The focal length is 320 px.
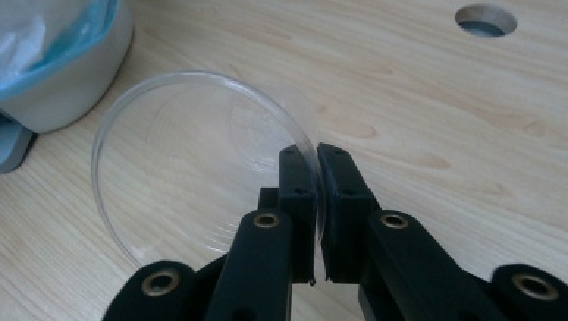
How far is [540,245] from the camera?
0.18 meters

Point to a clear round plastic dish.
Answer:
(190, 163)

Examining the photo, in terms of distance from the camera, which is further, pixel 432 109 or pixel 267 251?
pixel 432 109

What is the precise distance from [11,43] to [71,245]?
0.13 m

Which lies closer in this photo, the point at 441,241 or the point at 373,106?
the point at 441,241

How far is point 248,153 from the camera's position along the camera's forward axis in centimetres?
17.6

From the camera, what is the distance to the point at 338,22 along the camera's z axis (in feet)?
0.99

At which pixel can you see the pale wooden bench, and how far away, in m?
(439, 91), 0.243 m

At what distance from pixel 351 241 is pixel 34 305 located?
0.656ft

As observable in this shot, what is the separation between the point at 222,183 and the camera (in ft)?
0.58

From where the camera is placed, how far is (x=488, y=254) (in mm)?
177

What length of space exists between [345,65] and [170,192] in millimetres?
177

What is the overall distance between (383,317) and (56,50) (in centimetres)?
23.6

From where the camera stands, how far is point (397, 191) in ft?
0.66

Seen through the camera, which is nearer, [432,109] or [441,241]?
[441,241]

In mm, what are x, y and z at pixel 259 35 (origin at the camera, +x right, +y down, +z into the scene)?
(-24, -118, 300)

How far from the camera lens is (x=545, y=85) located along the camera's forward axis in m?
0.24

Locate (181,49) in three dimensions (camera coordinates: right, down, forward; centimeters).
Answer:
(-9.8, -10.6, 29.9)

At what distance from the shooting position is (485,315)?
1.88 inches
